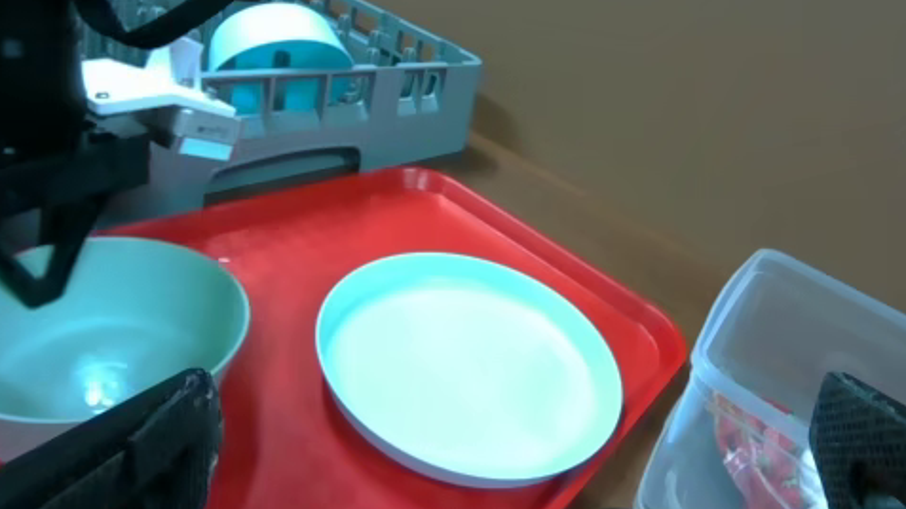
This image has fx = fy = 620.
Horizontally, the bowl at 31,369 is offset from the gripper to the left.
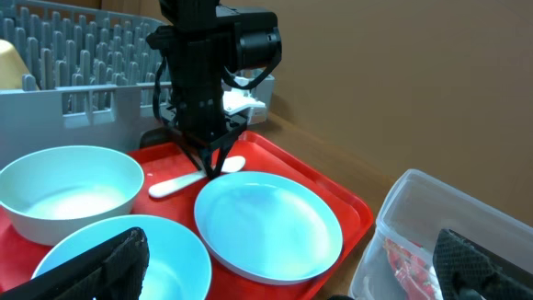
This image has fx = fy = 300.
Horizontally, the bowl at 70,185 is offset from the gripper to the left.
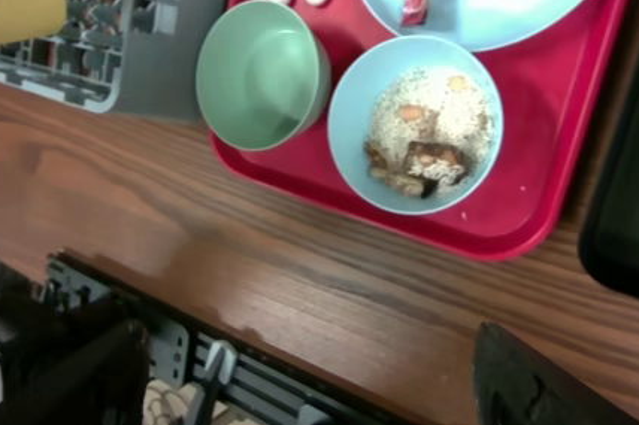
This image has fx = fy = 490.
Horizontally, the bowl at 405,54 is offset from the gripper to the right.
